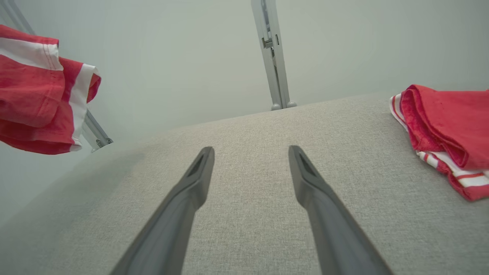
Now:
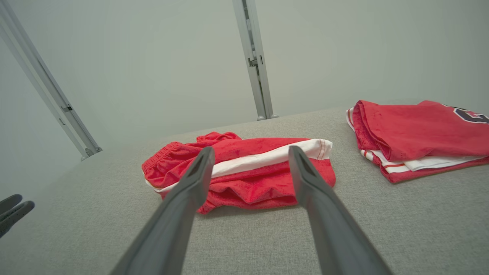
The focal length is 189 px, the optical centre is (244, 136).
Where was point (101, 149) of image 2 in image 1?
[111, 141]
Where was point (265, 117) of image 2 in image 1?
[281, 104]
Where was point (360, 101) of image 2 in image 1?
[412, 86]
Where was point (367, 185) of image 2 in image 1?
[434, 202]
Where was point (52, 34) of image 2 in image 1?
[53, 22]
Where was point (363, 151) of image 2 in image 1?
[422, 153]
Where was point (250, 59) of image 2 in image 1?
[265, 39]
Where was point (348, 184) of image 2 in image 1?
[407, 200]
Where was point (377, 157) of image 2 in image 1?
[443, 163]
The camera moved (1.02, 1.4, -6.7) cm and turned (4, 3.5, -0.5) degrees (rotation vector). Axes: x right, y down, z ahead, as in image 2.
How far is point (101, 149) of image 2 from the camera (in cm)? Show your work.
In image 1: (111, 141)
Lens distortion: small
Without the rotation = (111, 141) rotated by (-4, -3.5, 0.5) degrees = (92, 154)
Parallax in x = 92 − 101 = -9 px, too small to triangulate
Estimated depth ≈ 110.7 cm
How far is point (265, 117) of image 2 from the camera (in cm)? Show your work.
In image 1: (281, 104)
Lens distortion: small
Without the rotation = (281, 104) rotated by (-4, -3.5, 0.5) degrees = (269, 118)
Parallax in x = 269 − 265 = 4 px, too small to triangulate
Estimated depth ≈ 89.9 cm
